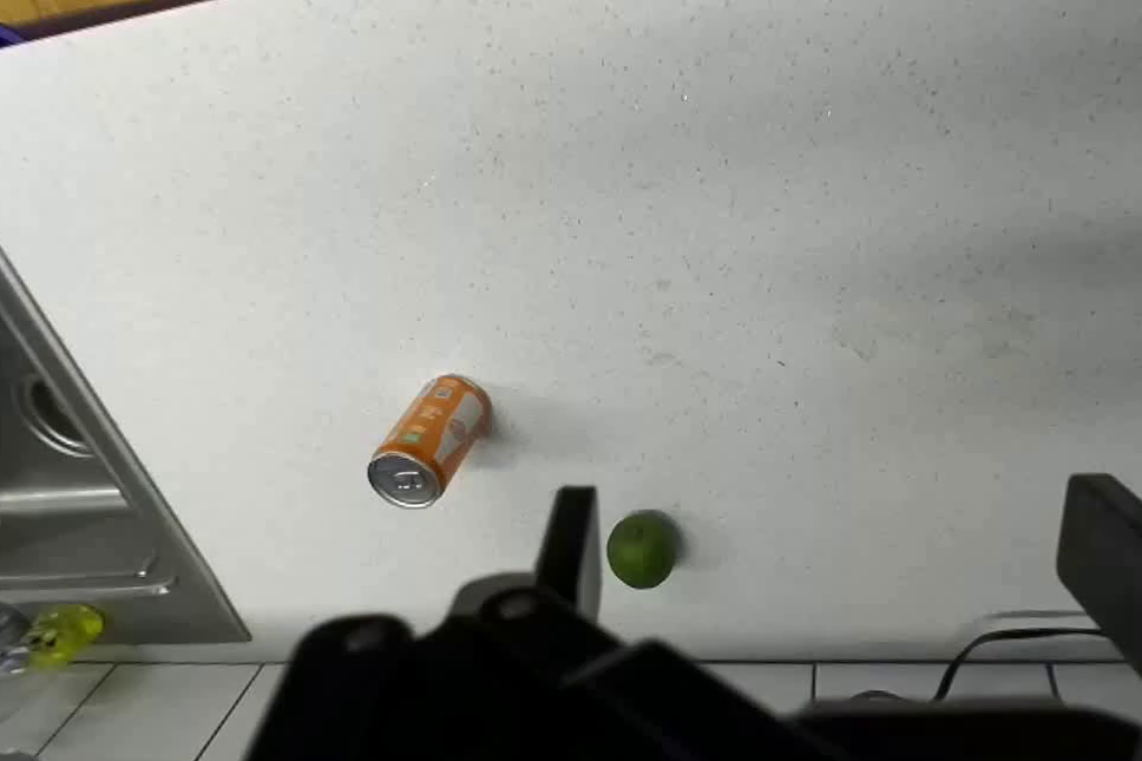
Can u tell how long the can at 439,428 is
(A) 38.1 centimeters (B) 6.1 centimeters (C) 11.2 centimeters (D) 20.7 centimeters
C
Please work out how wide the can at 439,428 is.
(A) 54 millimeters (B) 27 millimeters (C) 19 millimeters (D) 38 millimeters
A
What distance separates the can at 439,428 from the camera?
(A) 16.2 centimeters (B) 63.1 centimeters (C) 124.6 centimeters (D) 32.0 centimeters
B
